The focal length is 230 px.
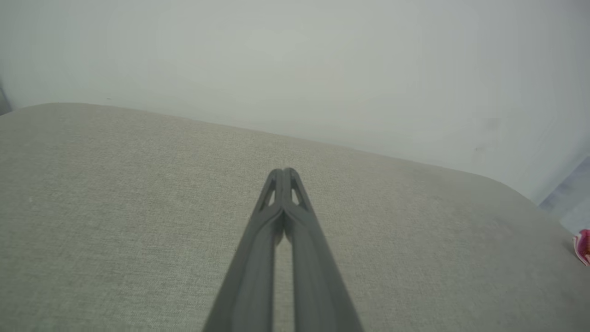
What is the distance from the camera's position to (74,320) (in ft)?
0.461

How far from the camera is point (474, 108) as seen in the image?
2.155 ft

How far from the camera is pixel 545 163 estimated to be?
787mm

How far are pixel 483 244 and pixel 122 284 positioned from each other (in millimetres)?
418

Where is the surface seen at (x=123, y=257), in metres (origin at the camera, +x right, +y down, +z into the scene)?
(-0.143, 0.083, 0.182)

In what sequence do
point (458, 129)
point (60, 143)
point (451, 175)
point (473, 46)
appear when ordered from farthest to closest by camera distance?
point (458, 129) → point (473, 46) → point (451, 175) → point (60, 143)

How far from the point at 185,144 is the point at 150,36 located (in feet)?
1.160

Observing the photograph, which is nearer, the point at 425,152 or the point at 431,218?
the point at 431,218

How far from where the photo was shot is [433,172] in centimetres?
47.3

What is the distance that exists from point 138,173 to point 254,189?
0.138m

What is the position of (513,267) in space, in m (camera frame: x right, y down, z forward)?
(0.287, 0.145, 0.283)

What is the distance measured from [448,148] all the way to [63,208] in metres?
0.890

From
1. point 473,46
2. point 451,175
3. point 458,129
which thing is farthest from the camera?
point 458,129

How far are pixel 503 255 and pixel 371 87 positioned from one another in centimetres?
45.4

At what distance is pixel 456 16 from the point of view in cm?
52.8

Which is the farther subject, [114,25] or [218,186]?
[114,25]

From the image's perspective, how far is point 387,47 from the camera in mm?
555

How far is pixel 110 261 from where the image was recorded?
0.177m

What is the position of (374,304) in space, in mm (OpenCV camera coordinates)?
(72, 134, 203)

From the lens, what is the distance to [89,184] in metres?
0.233

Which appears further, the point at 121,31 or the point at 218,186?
the point at 121,31

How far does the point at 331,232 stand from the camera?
0.846 ft

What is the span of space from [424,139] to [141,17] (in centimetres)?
81.6
